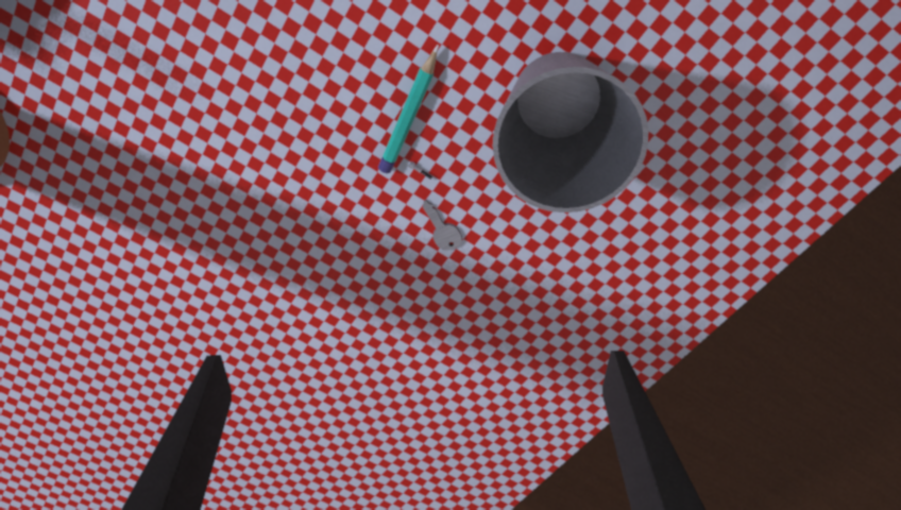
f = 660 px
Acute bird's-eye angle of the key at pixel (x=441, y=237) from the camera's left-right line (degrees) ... 61
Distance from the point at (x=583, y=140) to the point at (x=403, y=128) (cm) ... 12.2
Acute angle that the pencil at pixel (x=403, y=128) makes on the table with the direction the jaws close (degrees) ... 66
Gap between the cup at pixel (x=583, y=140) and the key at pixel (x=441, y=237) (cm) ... 8.7
